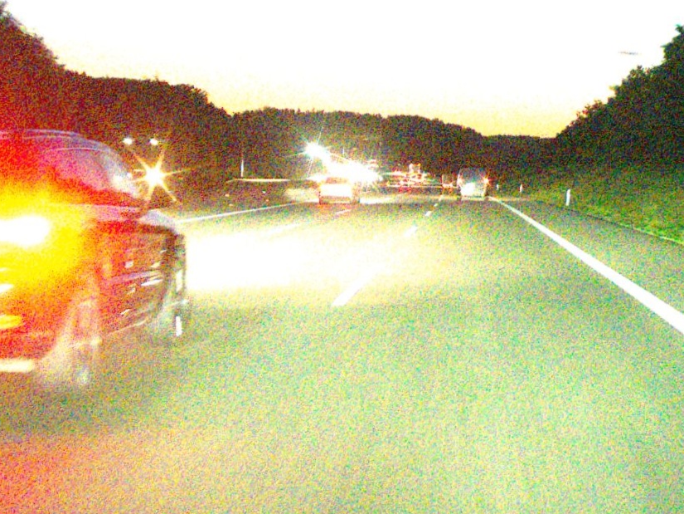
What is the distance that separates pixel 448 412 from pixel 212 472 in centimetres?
215

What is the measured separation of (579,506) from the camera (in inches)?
246

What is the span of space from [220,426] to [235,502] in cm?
196

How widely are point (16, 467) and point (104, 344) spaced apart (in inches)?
98.8

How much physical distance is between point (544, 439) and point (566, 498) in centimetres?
143

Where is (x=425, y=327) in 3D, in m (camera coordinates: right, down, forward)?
(0.85, 0.68, 13.64)

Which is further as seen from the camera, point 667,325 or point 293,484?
point 667,325

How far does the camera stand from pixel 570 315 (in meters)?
14.7

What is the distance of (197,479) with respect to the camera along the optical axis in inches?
272

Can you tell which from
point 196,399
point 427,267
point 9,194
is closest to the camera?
point 9,194

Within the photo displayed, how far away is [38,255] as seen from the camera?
833 centimetres

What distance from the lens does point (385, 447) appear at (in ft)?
25.2

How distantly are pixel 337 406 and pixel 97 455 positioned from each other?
2019 millimetres

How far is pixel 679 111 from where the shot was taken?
72005 mm

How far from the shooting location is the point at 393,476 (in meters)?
7.02

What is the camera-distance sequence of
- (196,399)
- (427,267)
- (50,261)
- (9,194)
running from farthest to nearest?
(427,267), (196,399), (50,261), (9,194)

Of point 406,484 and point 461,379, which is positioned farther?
point 461,379

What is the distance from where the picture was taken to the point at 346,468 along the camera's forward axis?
719 cm

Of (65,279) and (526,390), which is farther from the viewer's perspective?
(526,390)

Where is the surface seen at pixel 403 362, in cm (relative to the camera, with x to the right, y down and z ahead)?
(51, 83, 1114)

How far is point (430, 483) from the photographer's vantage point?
6779 mm

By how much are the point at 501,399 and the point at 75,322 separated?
2.89 meters

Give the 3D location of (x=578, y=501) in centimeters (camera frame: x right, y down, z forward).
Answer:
(112, 111, 637)
